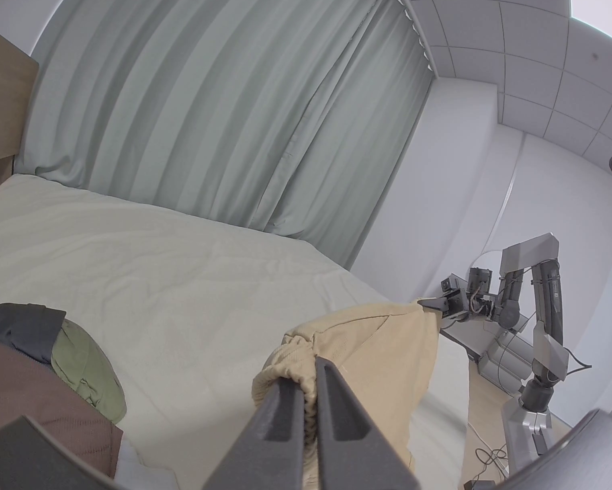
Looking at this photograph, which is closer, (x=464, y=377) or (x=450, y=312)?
(x=450, y=312)

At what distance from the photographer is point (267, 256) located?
3.276 ft

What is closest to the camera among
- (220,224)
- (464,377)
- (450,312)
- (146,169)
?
(450,312)

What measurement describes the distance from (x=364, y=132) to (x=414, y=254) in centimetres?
131.8

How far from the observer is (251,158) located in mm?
1205

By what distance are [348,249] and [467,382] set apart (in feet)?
5.65

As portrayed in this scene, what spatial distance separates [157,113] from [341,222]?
1663mm

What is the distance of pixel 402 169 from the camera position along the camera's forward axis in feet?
7.03

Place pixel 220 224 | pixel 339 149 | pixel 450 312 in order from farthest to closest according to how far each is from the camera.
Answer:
1. pixel 339 149
2. pixel 220 224
3. pixel 450 312

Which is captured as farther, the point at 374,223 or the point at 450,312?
the point at 374,223

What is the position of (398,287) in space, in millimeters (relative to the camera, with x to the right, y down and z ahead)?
(1002, 454, 2107)

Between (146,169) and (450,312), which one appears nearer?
(450,312)

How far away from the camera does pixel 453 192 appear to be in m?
1.87

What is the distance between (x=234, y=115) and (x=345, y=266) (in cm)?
183.3

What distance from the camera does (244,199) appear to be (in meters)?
1.32

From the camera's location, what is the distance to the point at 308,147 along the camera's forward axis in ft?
4.57

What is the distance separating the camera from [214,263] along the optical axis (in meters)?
0.68

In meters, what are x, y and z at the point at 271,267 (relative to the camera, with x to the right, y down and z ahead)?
(-0.149, 0.097, 0.878)

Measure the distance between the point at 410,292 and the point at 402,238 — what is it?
58.0 centimetres

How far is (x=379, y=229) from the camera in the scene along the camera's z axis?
2248 millimetres

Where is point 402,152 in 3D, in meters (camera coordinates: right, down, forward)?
(1.082, -1.051, 2.114)

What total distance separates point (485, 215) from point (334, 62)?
2.34 metres

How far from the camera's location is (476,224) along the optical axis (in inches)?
82.26
